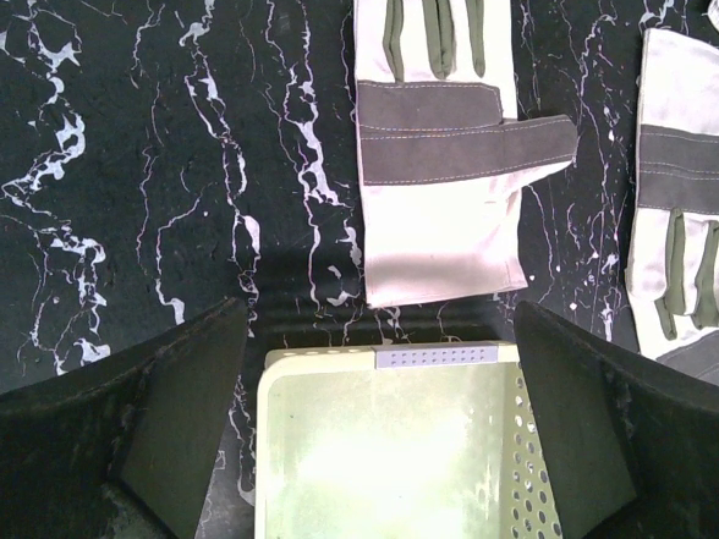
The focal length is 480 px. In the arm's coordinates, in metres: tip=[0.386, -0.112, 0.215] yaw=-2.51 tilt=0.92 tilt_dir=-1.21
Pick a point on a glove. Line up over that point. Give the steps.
Glove: at (449, 159)
Going straight down, the gripper lands at: (289, 278)
Error right in the image ≈ 0.118 m
Error up in the image ≈ 0.090 m
Image right, in the arm's axes = (cos(yaw), sin(yaw)) = (cos(-2.51), sin(-2.51)) = (-0.807, -0.590)
Image up, in the arm's axes = (-sin(yaw), cos(yaw)) = (0.590, -0.807)
Move = error right × image right + error up × image up = 0.118 × (-0.807, -0.590) + 0.090 × (0.590, -0.807) = (-0.042, -0.142) m
New position = tip + move = (0.386, -0.112) + (-0.042, -0.142) = (0.344, -0.254) m
Distance to move = √((-0.042)² + (-0.142)²) = 0.148 m
Lined up before moving (within 0.02 m)? 0.148 ≥ 0.02, so no
